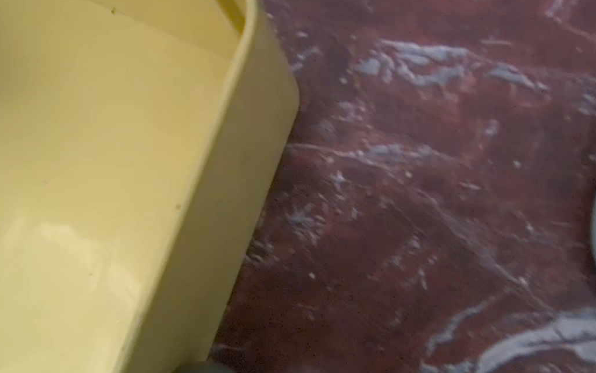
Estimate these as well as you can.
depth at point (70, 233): 0.146 m.
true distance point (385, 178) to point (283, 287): 0.049 m.
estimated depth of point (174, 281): 0.088 m.
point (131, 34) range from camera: 0.148 m.
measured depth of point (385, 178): 0.130 m.
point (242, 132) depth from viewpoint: 0.098 m.
